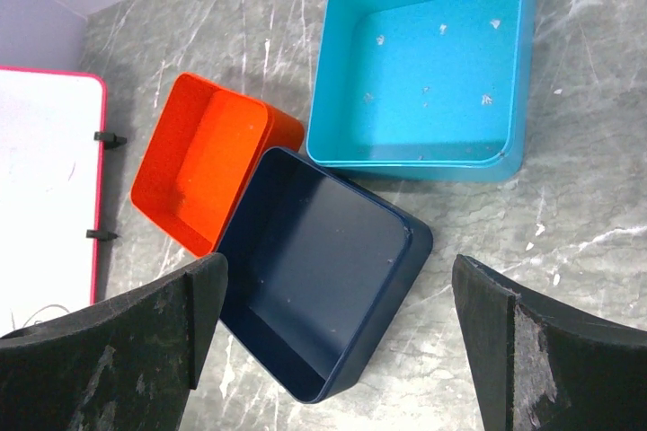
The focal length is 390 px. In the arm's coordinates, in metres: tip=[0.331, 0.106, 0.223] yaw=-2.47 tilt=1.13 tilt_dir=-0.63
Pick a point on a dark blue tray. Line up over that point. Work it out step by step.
Dark blue tray: at (326, 250)
Spot straight below the gripper: (471, 278)
Error right in the picture ≈ -0.146 m
Error up in the picture ≈ 0.030 m
Picture right, in the arm's axes = (cos(yaw), sin(yaw)) = (cos(-2.47), sin(-2.47)) = (-0.783, -0.622)
Picture up, in the arm's axes = (-sin(yaw), cos(yaw)) = (0.622, -0.783)
Move = error right × picture right + error up × picture up = -0.146 × (-0.783, -0.622) + 0.030 × (0.622, -0.783) = (0.133, 0.067) m
Target = tip + move = (0.331, 0.106) + (0.133, 0.067) = (0.464, 0.173) m
Distance to move = √(0.133² + 0.067²) = 0.149 m
Lined up already (within 0.02 m)? 0.149 ≥ 0.02, so no
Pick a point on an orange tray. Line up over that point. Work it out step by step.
Orange tray: at (218, 127)
Spot straight below the gripper: (471, 278)
Error right in the picture ≈ -0.318 m
Error up in the picture ≈ 0.200 m
Picture right, in the arm's axes = (cos(yaw), sin(yaw)) = (cos(-2.47), sin(-2.47)) = (-0.783, -0.622)
Picture up, in the arm's axes = (-sin(yaw), cos(yaw)) = (0.622, -0.783)
Move = error right × picture right + error up × picture up = -0.318 × (-0.783, -0.622) + 0.200 × (0.622, -0.783) = (0.373, 0.041) m
Target = tip + move = (0.331, 0.106) + (0.373, 0.041) = (0.704, 0.147) m
Distance to move = √(0.373² + 0.041²) = 0.375 m
Lined up already (within 0.02 m)? 0.375 ≥ 0.02, so no
